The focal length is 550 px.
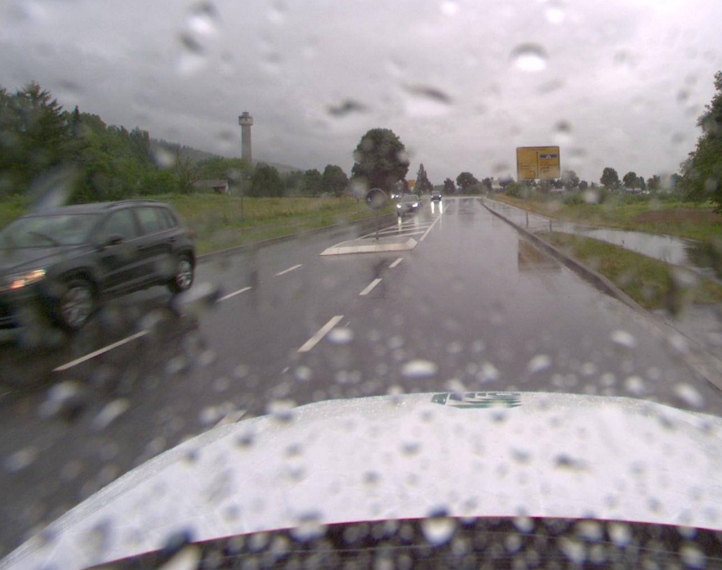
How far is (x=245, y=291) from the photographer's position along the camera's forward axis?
33.7 ft

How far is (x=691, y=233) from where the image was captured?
14292 millimetres

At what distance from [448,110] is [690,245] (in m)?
31.3

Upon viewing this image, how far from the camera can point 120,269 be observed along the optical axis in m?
8.71

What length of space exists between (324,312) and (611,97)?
40.5 meters

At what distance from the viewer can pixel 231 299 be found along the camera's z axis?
9.61 m

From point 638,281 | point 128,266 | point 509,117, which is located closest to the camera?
point 638,281

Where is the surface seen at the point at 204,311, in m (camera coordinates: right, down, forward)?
(-2.77, 0.40, 11.13)

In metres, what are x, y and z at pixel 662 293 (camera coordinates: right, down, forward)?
(4.12, 0.17, 7.00)

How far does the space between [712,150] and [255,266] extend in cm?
2132

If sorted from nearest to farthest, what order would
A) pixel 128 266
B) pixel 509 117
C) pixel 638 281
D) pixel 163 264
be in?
1. pixel 638 281
2. pixel 128 266
3. pixel 163 264
4. pixel 509 117

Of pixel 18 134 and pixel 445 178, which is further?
pixel 18 134

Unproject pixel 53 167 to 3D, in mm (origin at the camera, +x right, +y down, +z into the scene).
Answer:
(-43054, -17324, 86924)

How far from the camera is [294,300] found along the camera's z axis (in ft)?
29.3

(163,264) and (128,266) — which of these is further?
(163,264)

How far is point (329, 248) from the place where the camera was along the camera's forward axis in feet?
50.2

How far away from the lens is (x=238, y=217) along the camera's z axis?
3164 centimetres

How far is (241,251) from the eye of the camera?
62.5 ft

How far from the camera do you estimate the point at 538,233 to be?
54.0 feet

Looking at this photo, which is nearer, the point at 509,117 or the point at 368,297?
the point at 368,297

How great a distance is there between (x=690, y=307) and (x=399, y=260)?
706 centimetres

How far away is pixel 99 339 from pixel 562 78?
41.1 m

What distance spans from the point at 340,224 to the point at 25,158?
67.0 meters
